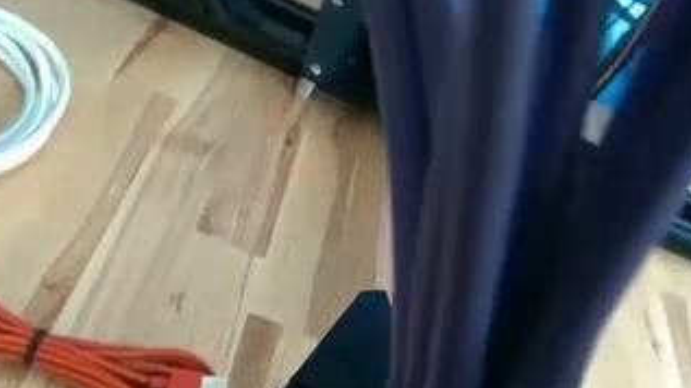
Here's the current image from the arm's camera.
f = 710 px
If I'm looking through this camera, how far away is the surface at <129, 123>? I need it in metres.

Approx. 0.43 metres

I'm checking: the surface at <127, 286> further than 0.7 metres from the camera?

No

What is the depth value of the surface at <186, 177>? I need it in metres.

Approx. 0.42 metres

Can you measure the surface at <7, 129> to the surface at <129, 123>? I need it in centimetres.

Approx. 7 centimetres

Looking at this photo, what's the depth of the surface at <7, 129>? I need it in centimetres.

Approx. 39 centimetres

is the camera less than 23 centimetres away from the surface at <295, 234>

No

